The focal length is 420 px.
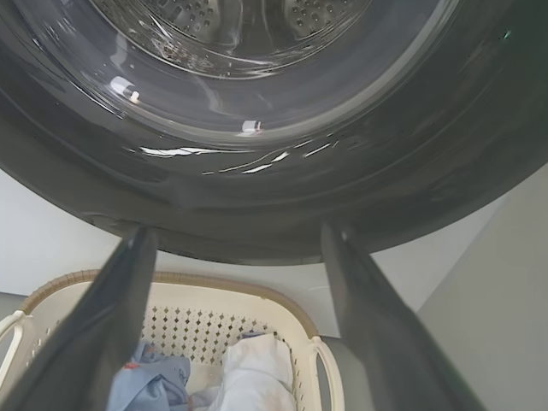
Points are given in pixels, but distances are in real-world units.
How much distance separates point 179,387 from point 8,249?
231 mm

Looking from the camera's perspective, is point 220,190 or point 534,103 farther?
point 220,190

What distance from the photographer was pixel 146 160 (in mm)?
330

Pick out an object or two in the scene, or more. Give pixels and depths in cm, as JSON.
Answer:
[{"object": "basket", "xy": [217, 324], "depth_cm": 47.5}, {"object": "white garment", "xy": [246, 401], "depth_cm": 39.2}, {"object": "blue garment", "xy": [140, 408], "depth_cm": 35.9}, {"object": "door", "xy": [499, 119], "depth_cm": 27.3}]

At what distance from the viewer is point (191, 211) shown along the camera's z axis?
34.8cm

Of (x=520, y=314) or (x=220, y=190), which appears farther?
(x=520, y=314)

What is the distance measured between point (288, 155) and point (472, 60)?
0.140 m

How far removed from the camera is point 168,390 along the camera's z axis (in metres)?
0.386

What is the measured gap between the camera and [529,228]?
836 mm

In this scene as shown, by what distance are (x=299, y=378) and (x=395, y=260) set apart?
151 millimetres

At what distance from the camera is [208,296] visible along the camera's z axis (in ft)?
1.495

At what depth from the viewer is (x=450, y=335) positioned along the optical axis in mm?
620

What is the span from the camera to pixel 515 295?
2.301ft

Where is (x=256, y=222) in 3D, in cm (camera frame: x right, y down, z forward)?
(-1.4, 1.4, 34.8)

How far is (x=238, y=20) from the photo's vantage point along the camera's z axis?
320 mm

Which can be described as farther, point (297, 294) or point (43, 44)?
point (297, 294)

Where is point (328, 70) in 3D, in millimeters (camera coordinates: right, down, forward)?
(43, -105, 322)

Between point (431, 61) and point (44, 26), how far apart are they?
0.896 feet
